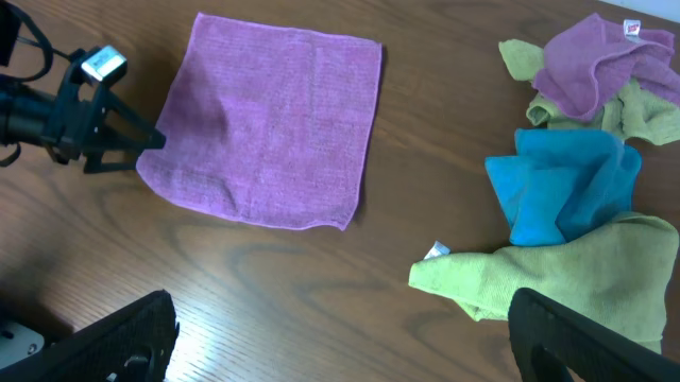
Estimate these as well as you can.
The side-to-side move that centers the gripper on the tag near [440, 249] is 5.0 in to the right.
Ignoring sideways offset, the purple cloth near [266, 121] is ahead of the fingertips along the gripper's axis by 16.1 in.
The lateral move that lines the hand up with the purple cloth near [266, 121] is 4.0 in to the left.
Along the gripper's pointing direction, the tag near [440, 249] lies ahead of the fingertips by 11.4 in.
